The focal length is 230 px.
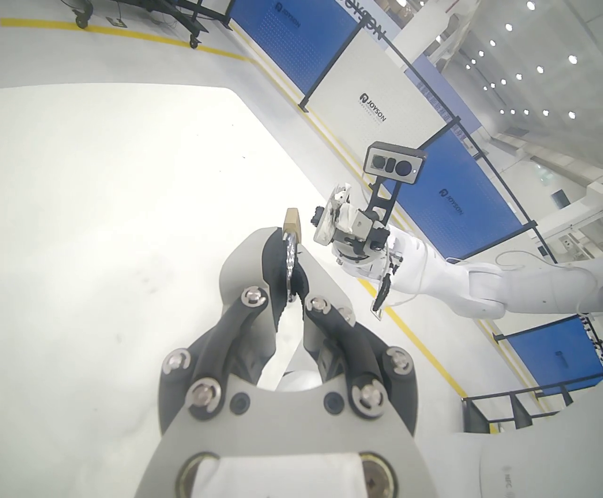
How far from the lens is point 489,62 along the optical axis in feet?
12.002

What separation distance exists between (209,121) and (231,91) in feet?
0.686

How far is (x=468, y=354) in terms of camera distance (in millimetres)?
2341

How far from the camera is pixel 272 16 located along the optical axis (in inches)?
100.44

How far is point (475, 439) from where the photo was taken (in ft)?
1.080

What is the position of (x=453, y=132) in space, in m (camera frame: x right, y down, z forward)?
(1.733, -1.250, 2.326)

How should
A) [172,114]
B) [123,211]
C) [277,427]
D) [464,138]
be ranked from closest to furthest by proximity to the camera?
[277,427] → [123,211] → [172,114] → [464,138]

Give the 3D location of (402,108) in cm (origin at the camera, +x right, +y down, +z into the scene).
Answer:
(122.9, -156.9, 244.8)

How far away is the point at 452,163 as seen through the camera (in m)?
2.459

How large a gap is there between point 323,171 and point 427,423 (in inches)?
90.91

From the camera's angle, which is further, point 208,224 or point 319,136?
point 319,136

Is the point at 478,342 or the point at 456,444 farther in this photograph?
the point at 478,342

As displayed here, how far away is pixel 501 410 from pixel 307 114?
408.7 centimetres

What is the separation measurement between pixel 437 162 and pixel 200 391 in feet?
10.369

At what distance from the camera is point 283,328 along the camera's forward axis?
1.288 ft

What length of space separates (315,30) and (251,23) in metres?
0.894

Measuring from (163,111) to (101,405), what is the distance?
1.676 ft

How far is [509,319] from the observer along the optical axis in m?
3.012

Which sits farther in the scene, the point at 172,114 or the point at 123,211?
the point at 172,114

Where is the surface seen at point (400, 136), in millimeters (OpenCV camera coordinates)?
(1266, -1308, 2591)

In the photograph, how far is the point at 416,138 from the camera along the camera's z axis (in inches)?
99.24

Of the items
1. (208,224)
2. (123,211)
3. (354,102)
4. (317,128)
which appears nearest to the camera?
(123,211)

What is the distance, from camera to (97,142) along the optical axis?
33.2 cm
